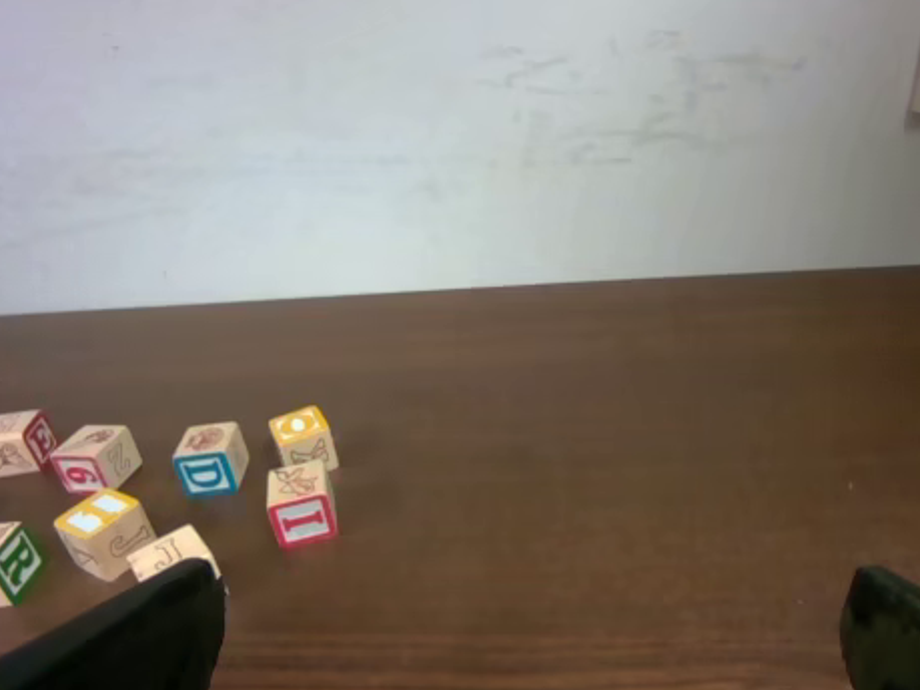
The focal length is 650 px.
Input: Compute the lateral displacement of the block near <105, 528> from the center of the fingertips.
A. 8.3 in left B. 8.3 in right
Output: A.
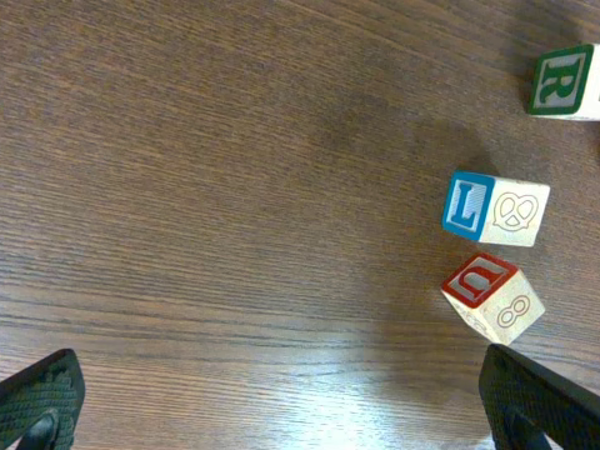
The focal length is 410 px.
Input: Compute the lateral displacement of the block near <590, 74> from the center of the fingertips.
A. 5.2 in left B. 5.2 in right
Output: B.
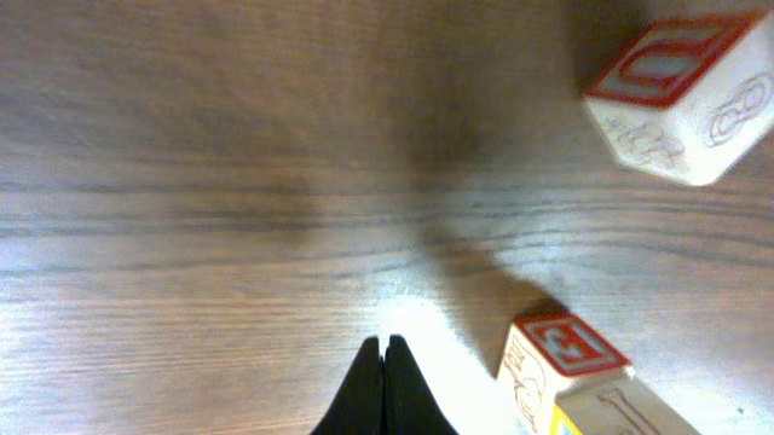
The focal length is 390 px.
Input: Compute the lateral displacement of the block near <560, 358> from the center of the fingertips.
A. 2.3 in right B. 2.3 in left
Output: A.
